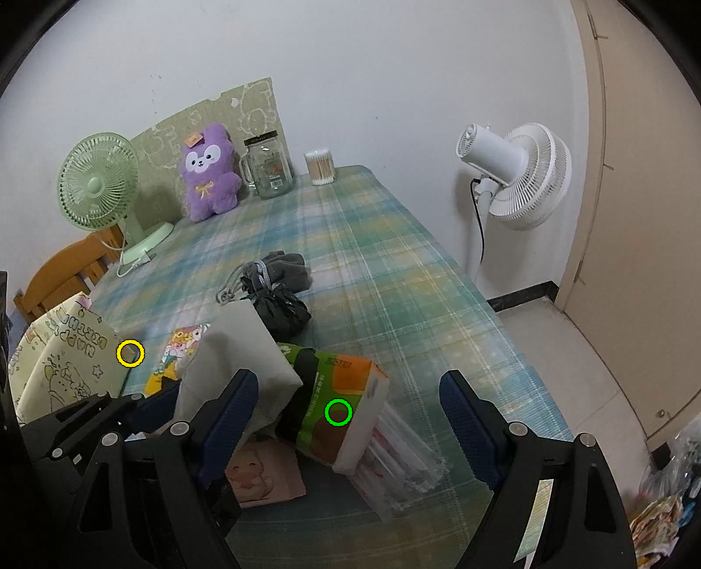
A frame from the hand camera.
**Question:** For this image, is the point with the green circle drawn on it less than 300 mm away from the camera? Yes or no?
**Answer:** Yes.

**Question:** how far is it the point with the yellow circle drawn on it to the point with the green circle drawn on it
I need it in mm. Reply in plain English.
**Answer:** The direct distance between the point with the yellow circle drawn on it and the point with the green circle drawn on it works out to 257 mm.

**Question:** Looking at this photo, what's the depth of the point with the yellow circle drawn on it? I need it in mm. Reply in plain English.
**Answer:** The point with the yellow circle drawn on it lies at roughly 222 mm from the camera.

